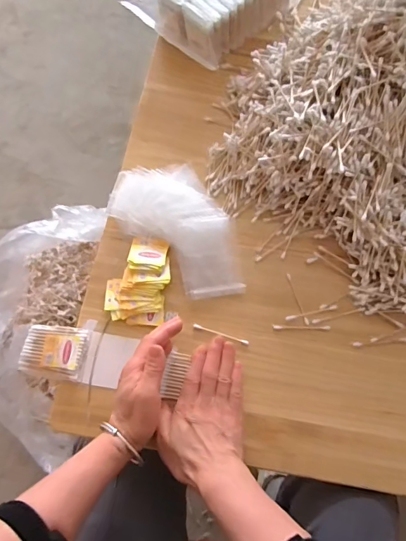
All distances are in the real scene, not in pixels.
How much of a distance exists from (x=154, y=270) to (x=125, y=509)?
267mm

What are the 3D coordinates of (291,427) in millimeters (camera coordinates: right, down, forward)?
(100, 177, 452)

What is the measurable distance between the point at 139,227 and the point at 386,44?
37.0 centimetres

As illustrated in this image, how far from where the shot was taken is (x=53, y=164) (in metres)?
1.130

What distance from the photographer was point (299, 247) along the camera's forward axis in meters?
0.519

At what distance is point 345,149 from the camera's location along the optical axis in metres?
0.487

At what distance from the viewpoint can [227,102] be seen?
23.64 inches

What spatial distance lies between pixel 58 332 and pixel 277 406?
26.9 centimetres

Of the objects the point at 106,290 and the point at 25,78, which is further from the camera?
the point at 25,78

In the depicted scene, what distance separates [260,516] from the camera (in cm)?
34.6

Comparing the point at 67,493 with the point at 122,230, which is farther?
the point at 122,230

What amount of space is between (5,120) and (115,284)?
924 millimetres

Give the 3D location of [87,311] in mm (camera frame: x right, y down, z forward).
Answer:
(-140, 51, 502)

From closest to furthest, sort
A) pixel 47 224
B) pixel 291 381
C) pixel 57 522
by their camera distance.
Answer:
pixel 57 522, pixel 291 381, pixel 47 224

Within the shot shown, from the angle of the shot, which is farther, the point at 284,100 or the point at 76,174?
the point at 76,174

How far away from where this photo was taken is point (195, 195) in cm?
52.5

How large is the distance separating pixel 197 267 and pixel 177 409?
170 millimetres

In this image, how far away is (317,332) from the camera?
1.604ft

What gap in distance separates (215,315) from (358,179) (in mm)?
234

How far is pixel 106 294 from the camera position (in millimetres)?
506

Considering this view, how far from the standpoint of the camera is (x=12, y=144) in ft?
3.663

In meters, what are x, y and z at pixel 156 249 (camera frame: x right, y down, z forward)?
(-0.057, -0.024, 0.515)

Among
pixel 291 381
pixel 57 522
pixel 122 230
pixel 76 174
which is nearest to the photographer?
pixel 57 522
